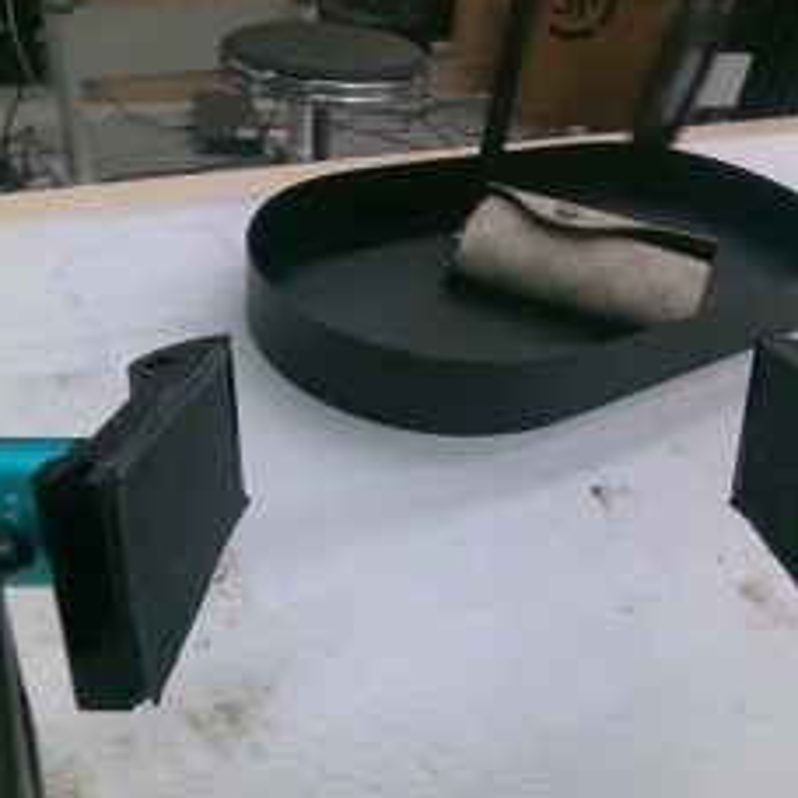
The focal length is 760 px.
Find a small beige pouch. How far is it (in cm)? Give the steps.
Location: (554, 250)
Edges: (462, 229), (702, 291)
Span in the image = sqrt((702 - 462)^2 + (291 - 229)^2) = 248 px
Real span: about 10.3 cm
Distance from the camera = focal length * real span / span in the image = 760 * 10.3 / 248 = 31.6 cm
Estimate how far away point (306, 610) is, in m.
0.19
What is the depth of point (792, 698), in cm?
18.4
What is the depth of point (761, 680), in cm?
18.7
